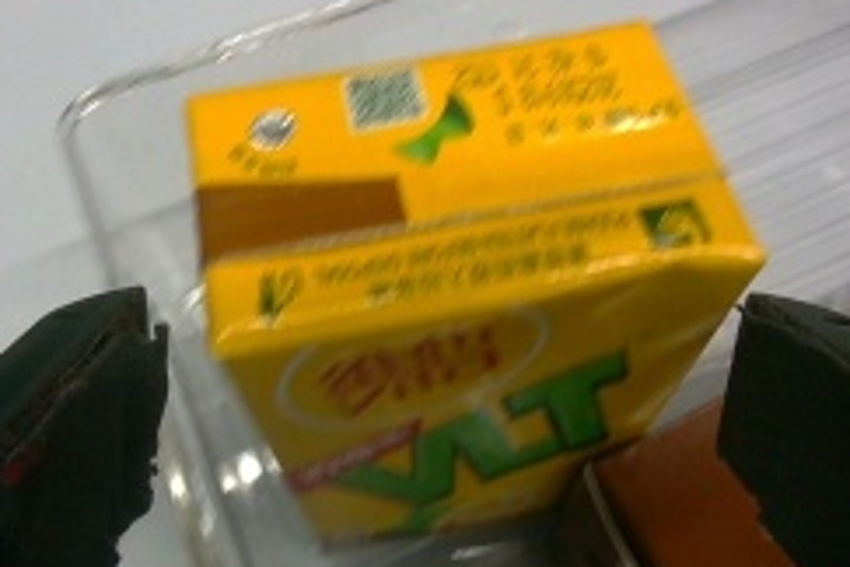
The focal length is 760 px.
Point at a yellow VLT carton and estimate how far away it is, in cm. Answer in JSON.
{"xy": [480, 250], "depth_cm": 8.5}
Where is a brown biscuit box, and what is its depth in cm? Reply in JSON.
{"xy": [662, 533], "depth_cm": 12.0}
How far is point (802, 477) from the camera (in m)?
0.085
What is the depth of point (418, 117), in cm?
9.4
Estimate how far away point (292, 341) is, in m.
0.083
